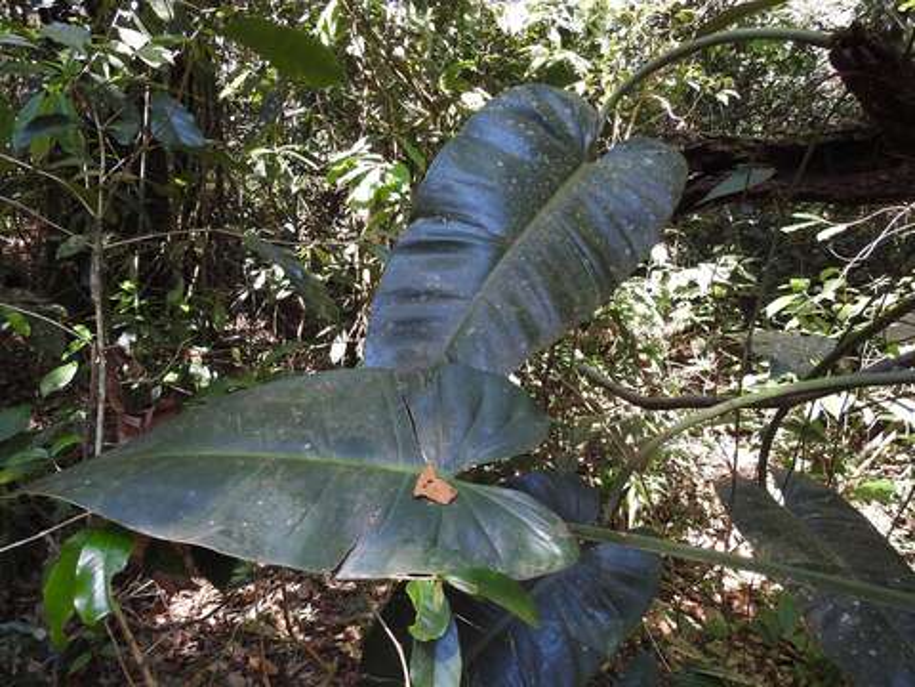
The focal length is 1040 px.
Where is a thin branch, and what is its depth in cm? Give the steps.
Pixel: (98, 294)
Edge pixels: (94, 111), (98, 455)
Apparent size = sqrt((98 - 94)^2 + (455 - 111)^2) = 344 px
True size: about 39.8 cm
Depth = focal length * true size / apparent size = 1040 * 39.8 / 344 = 120.3 cm
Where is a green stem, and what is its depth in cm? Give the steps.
Pixel: (710, 42)
Edge pixels: (601, 107), (830, 35)
Apparent size = sqrt((830 - 601)^2 + (107 - 35)^2) = 240 px
True size: about 26.6 cm
Depth = focal length * true size / apparent size = 1040 * 26.6 / 240 = 115.3 cm
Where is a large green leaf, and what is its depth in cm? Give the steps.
Pixel: (336, 478)
Edge pixels: (31, 485), (565, 527)
Apparent size = sqrt((565 - 31)^2 + (527 - 485)^2) = 536 px
True size: about 45.6 cm
Depth = focal length * true size / apparent size = 1040 * 45.6 / 536 = 88.5 cm
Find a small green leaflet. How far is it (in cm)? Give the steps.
Pixel: (288, 50)
Edge pixels: (229, 21), (342, 79)
Apparent size = sqrt((342 - 229)^2 + (79 - 21)^2) = 127 px
True size: about 15.6 cm
Depth = focal length * true size / apparent size = 1040 * 15.6 / 127 = 127.7 cm
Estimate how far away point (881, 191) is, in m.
1.29
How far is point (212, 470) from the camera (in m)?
0.87
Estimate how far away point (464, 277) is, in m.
1.16
